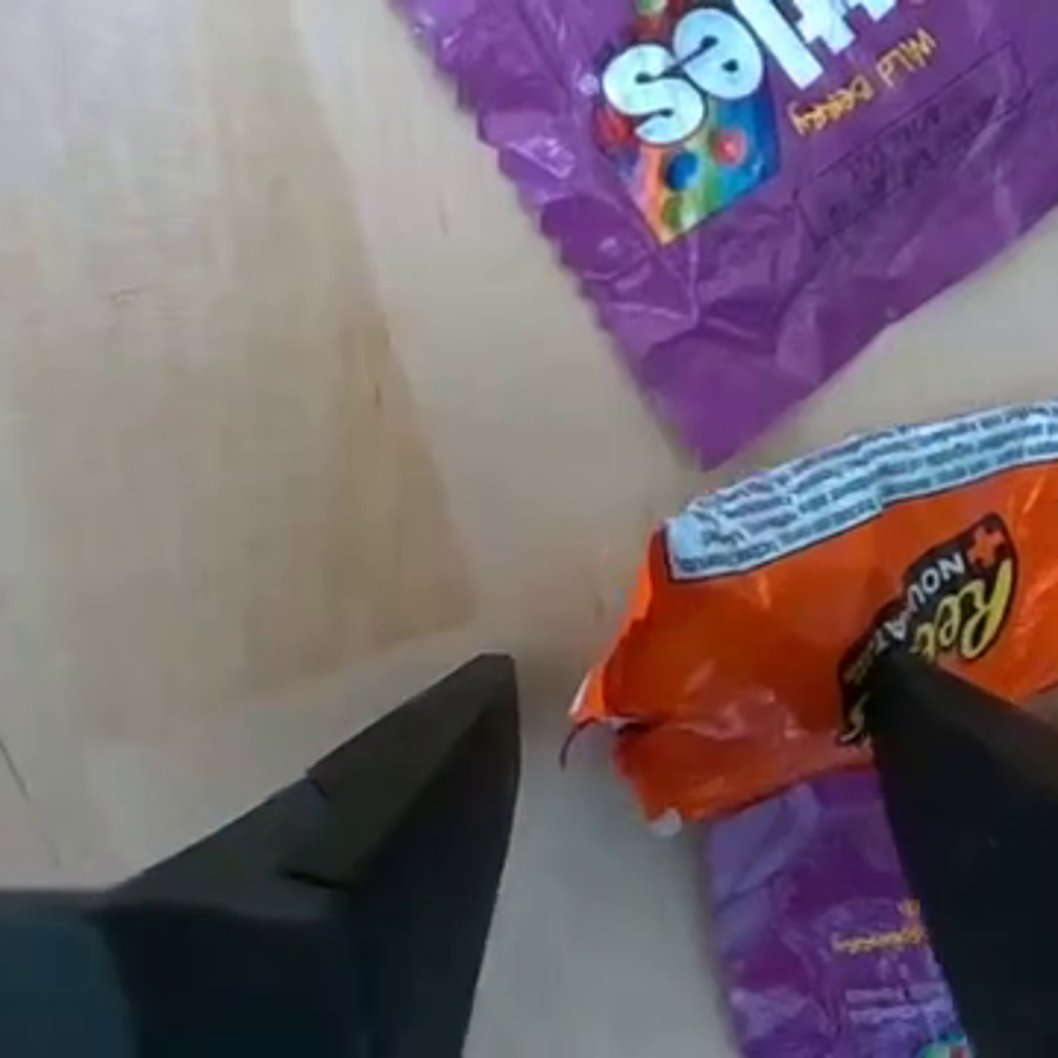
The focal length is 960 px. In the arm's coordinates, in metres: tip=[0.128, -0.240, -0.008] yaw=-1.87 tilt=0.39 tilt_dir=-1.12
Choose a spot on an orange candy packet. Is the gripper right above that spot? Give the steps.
Orange candy packet: at (909, 601)
Spot straight below the gripper: (708, 703)
Offset right in the picture ≈ 0.021 m
Offset up in the picture ≈ 0.013 m
Picture right, in the arm's axes = (cos(yaw), sin(yaw)) = (cos(-1.87), sin(-1.87)) = (-0.295, -0.956)
Picture up, in the arm's axes = (-sin(yaw), cos(yaw)) = (0.956, -0.295)
Move = offset right × picture right + offset up × picture up = 0.021 × (-0.295, -0.956) + 0.013 × (0.956, -0.295) = (0.006, -0.024) m
Target = tip + move = (0.128, -0.240) + (0.006, -0.024) = (0.134, -0.264) m
Length of the move = √(0.006² + (-0.024)²) = 0.025 m
Lined up (within 0.02 m)? 0.025 ≥ 0.02, so no
